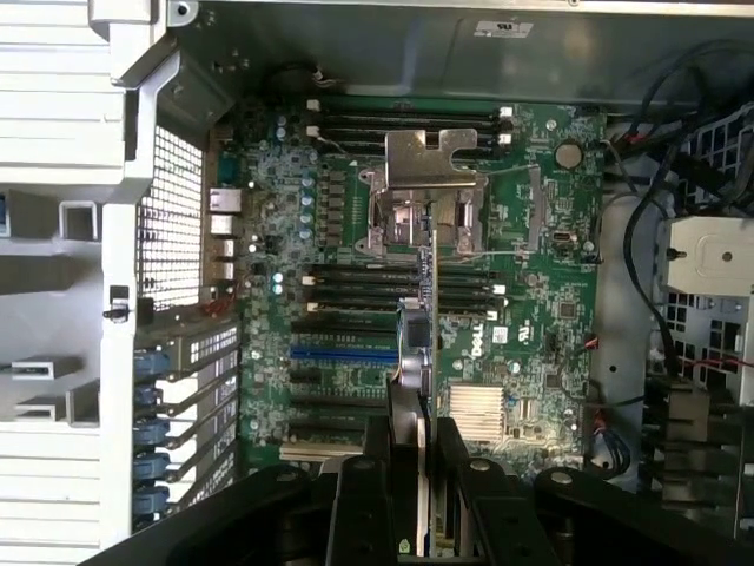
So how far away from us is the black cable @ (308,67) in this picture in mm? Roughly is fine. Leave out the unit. 323
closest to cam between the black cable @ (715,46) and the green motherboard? black cable
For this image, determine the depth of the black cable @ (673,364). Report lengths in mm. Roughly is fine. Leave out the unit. 349
